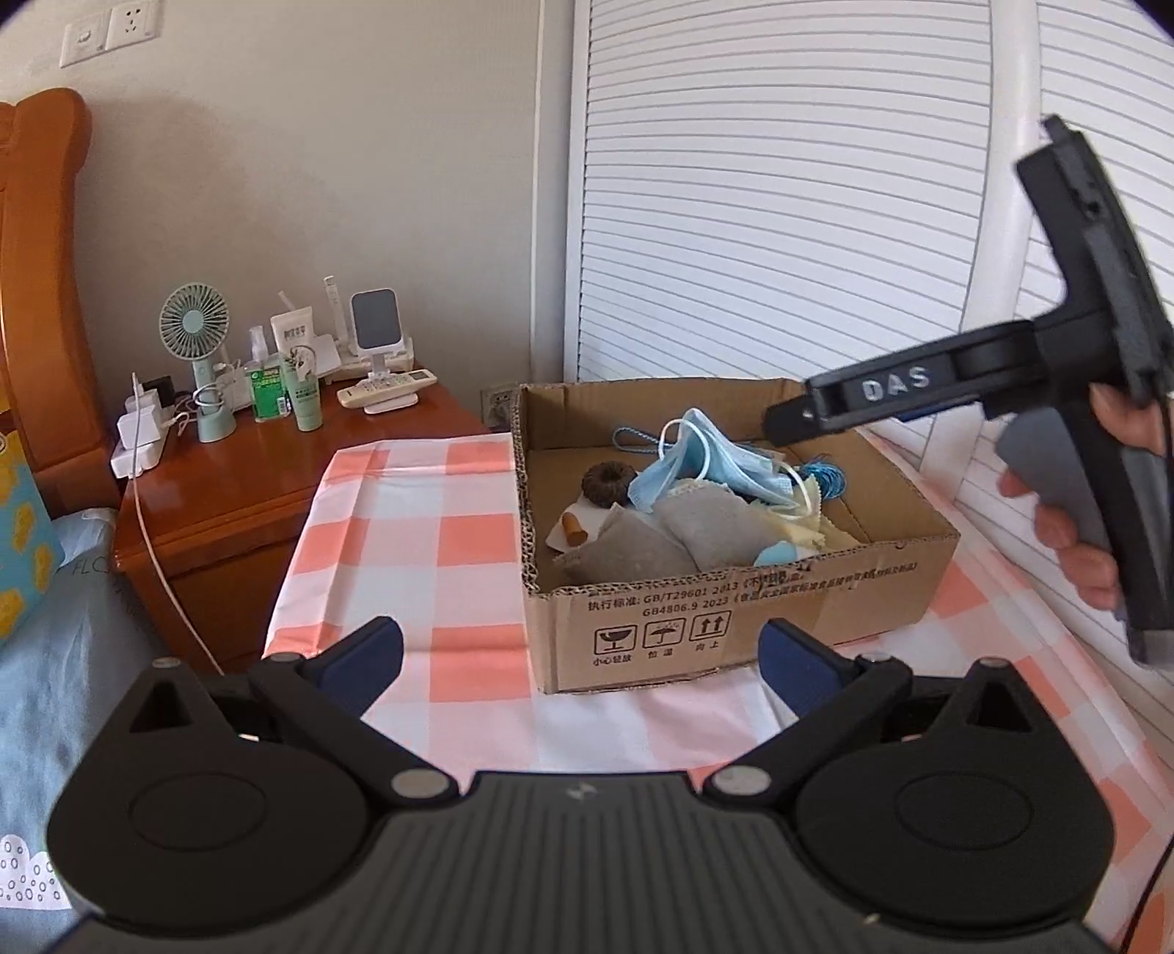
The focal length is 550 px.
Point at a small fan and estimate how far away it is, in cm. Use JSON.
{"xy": [193, 319], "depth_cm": 55.0}
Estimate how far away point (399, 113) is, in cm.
71.2
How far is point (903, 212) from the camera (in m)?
0.447
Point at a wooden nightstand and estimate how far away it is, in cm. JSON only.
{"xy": [226, 508], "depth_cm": 49.7}
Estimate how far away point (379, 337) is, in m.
0.674
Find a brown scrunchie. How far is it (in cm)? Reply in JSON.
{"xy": [605, 485], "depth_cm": 37.8}
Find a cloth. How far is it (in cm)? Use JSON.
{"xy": [409, 534], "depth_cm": 38.6}
